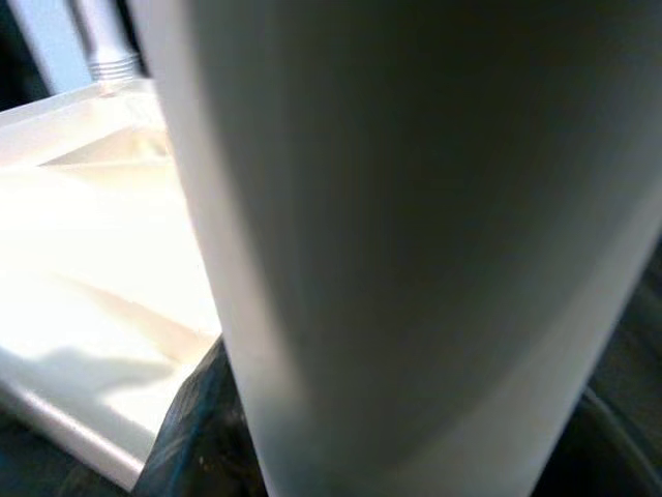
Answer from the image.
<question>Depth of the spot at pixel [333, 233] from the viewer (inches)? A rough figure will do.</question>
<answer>2 in</answer>
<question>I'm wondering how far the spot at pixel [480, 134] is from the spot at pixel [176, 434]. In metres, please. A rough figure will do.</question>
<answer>0.05 m</answer>
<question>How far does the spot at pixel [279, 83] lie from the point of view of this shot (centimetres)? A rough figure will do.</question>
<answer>5 cm</answer>
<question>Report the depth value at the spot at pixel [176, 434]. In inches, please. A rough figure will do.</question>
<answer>2 in</answer>
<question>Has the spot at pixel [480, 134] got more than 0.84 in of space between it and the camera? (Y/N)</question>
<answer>Y</answer>
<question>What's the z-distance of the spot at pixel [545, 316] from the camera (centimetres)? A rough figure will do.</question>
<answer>6 cm</answer>
